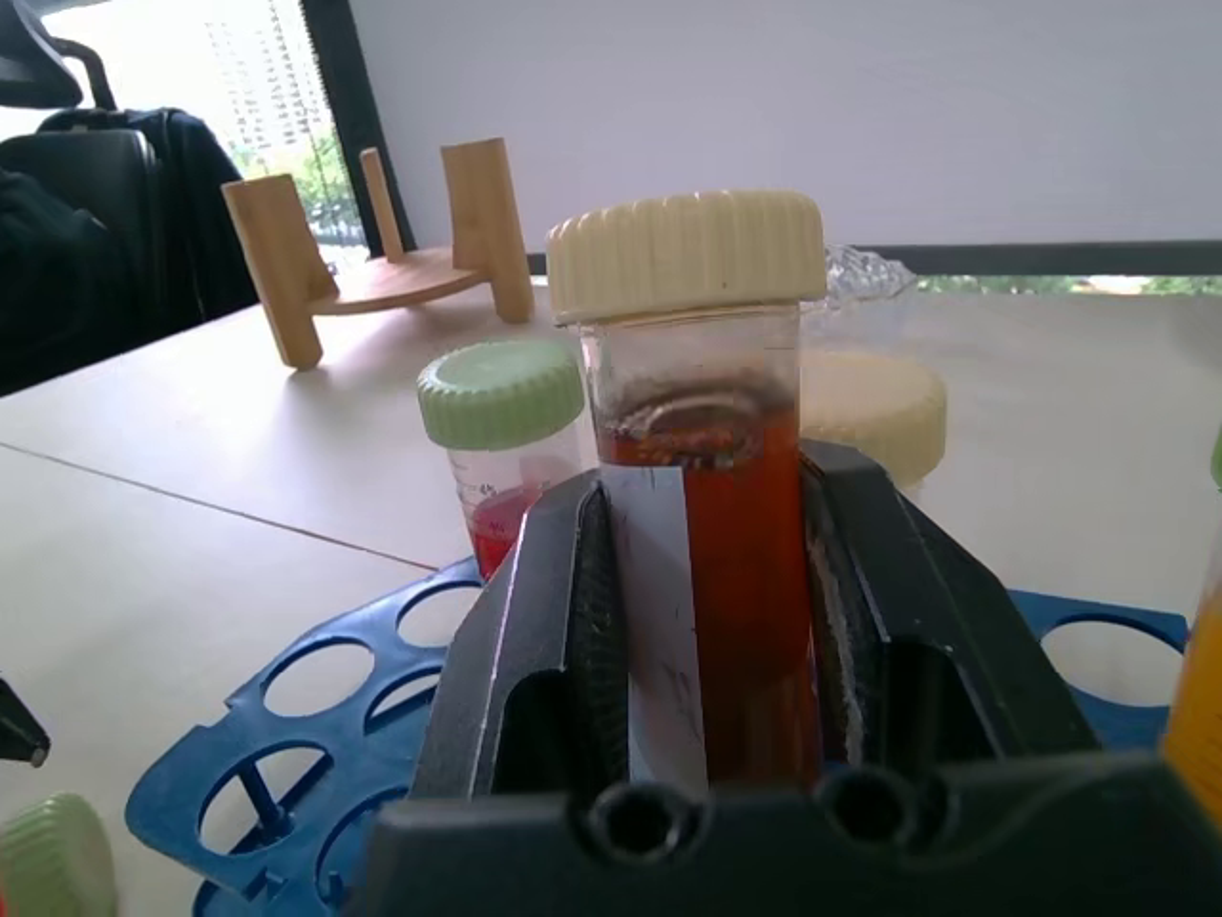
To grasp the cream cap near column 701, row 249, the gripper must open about 1.2 cm.
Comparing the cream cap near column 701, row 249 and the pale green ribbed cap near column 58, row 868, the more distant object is the pale green ribbed cap.
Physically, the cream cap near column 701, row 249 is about 3.0 cm in length.
